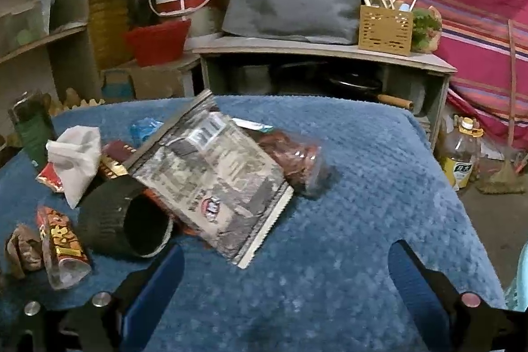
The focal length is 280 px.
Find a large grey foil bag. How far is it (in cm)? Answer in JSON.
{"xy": [216, 180], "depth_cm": 21.5}
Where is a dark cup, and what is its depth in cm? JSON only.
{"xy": [126, 224], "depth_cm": 18.0}
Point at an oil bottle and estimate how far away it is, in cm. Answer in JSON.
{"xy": [460, 157], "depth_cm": 94.3}
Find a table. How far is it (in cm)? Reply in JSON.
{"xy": [350, 184], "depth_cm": 28.2}
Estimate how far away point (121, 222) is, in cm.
17.4
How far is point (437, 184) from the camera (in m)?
0.274
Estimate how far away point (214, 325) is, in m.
0.157
